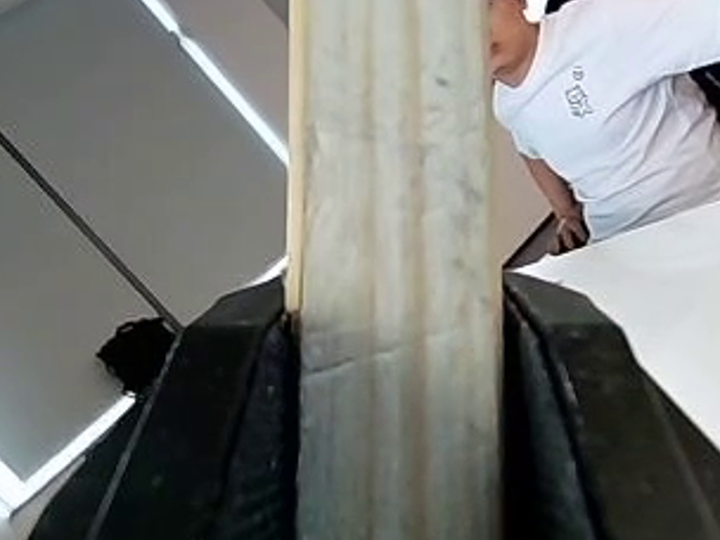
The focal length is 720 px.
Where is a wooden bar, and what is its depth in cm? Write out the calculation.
Position in the image: (394, 285)
Opposite edges: (289, 197), (485, 195)
Apparent size = √((485 − 289)² + (197 − 195)²) = 196 px
Actual size ≈ 2.3 cm
Distance from the camera = focal length × actual size ÷ apparent size = 720 × 2.3 ÷ 196 = 8.4 cm
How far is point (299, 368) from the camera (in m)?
0.08
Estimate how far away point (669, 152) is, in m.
1.30
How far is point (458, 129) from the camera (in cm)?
8.4
